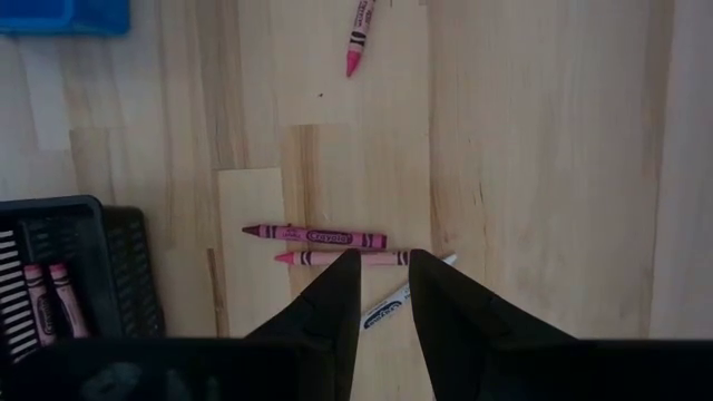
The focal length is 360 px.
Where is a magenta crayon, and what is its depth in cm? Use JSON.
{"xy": [358, 240], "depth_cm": 22.6}
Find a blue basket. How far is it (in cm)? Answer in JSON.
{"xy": [107, 18], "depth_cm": 19.5}
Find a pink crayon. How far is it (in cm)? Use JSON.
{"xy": [295, 257], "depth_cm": 23.0}
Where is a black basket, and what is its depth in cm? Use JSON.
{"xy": [72, 232], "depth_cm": 23.8}
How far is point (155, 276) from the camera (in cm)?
24.2
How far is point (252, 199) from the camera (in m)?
0.231
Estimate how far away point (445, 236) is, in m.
0.227
